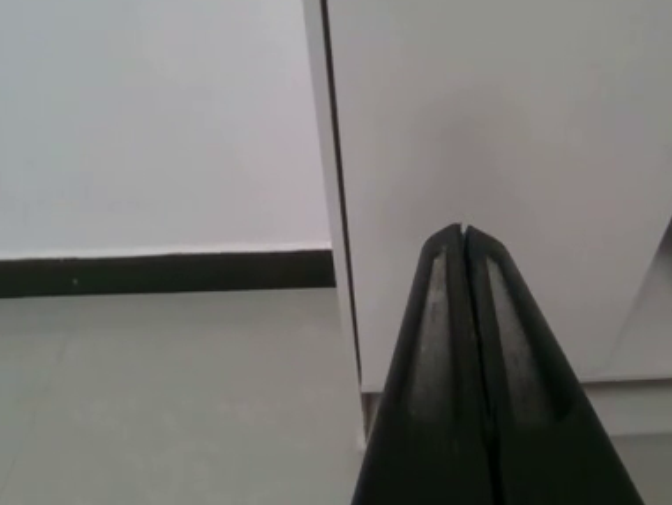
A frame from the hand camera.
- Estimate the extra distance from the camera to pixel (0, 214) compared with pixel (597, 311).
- 31.6 cm
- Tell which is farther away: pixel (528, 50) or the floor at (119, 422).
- The floor at (119, 422)
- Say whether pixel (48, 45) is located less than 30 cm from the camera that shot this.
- No
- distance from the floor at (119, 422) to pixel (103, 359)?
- 10.3 cm
